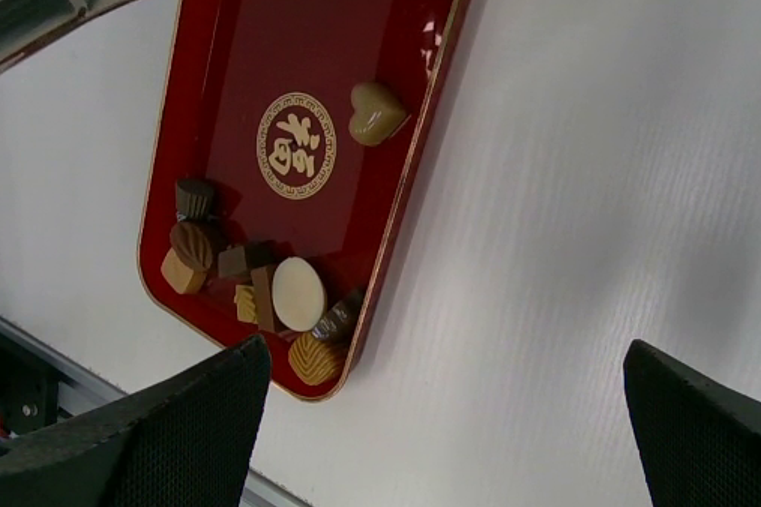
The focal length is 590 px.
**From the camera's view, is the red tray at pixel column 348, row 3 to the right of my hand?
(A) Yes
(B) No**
(B)

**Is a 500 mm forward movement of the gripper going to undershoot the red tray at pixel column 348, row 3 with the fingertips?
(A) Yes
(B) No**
(B)

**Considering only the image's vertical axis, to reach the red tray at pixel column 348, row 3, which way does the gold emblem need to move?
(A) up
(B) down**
(A)

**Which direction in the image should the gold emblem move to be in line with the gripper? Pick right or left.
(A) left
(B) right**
(B)

